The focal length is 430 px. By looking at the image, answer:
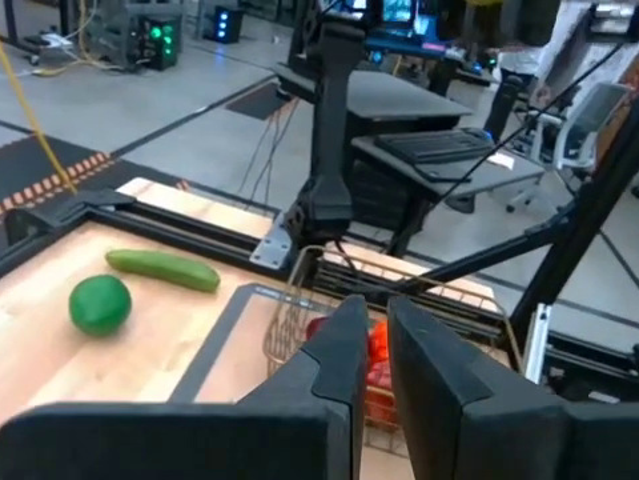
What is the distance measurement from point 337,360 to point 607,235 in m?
4.355

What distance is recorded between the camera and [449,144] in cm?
128.9

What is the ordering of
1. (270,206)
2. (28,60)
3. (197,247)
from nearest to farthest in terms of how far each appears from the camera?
1. (197,247)
2. (270,206)
3. (28,60)

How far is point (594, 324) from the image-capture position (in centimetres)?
241.7

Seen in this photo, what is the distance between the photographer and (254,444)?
0.118ft

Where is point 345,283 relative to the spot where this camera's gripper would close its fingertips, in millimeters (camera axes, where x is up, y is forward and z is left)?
(-50, 591, -28)

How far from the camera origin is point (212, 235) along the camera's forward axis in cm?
74.8

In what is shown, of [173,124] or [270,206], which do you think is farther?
[173,124]

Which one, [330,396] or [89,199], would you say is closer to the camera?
[330,396]

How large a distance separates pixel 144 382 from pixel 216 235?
1.005 ft

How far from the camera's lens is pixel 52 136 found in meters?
2.750

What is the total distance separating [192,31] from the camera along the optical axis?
18.507ft

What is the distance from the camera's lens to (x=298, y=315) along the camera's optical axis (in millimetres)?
642

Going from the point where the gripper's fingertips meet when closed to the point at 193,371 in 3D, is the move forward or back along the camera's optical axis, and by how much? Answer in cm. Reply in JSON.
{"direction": "forward", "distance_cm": 41.2}

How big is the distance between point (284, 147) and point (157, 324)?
3.085 meters

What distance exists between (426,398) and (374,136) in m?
1.206

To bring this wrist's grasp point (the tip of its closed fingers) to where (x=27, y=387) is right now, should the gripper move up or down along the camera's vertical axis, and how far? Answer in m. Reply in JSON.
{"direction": "down", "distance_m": 0.134}

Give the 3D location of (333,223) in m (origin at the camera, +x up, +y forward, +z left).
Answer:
(0.025, 0.658, -0.022)

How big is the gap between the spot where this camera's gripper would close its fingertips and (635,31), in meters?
0.286

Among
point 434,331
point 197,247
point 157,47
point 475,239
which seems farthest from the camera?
point 157,47

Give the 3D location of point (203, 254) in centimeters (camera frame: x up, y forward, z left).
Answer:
(-2.3, 71.0, 18.9)

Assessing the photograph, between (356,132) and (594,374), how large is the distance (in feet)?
2.696

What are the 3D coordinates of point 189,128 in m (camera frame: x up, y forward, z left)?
(0.864, 3.395, 1.006)

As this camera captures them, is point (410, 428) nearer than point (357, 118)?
Yes

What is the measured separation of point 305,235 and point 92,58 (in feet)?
14.786

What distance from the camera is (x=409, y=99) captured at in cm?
148.6

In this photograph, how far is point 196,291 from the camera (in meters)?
0.641
